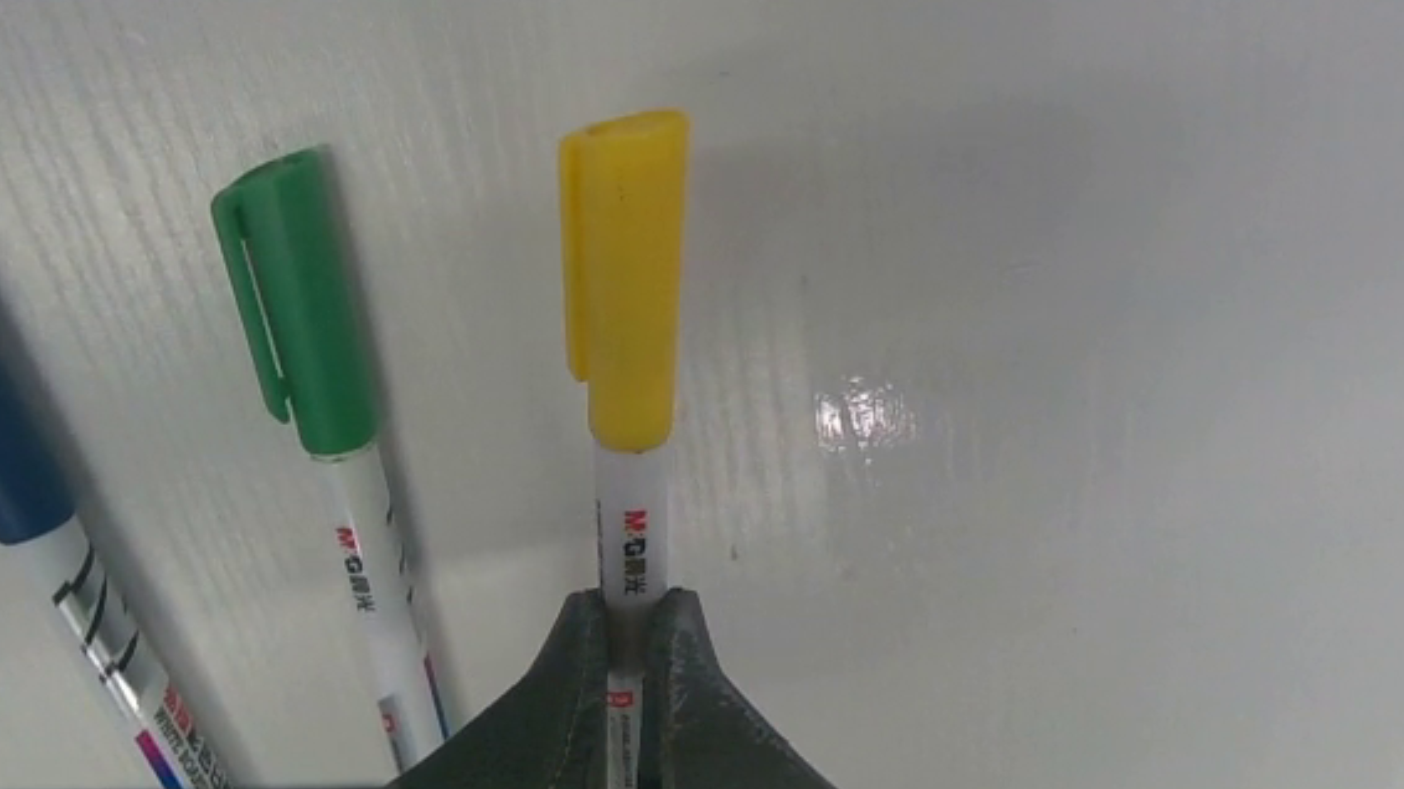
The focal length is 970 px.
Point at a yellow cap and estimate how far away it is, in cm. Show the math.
Position in the image: (621, 167)
Edge pixels: (564, 276), (678, 282)
Apparent size = sqrt((678 - 564)**2 + (282 - 276)**2) = 114 px
Physical size ~ 1.4 cm
Distance from the camera = focal length * physical size / apparent size = 970 * 1.4 / 114 = 11.9 cm
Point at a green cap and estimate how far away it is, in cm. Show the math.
Position in the image: (274, 214)
Edge pixels: (264, 164), (325, 455)
Apparent size = sqrt((325 - 264)**2 + (455 - 164)**2) = 297 px
Physical size ~ 4.1 cm
Distance from the camera = focal length * physical size / apparent size = 970 * 4.1 / 297 = 13.4 cm
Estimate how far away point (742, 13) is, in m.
0.138
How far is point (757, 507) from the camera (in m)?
0.169
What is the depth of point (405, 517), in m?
0.156
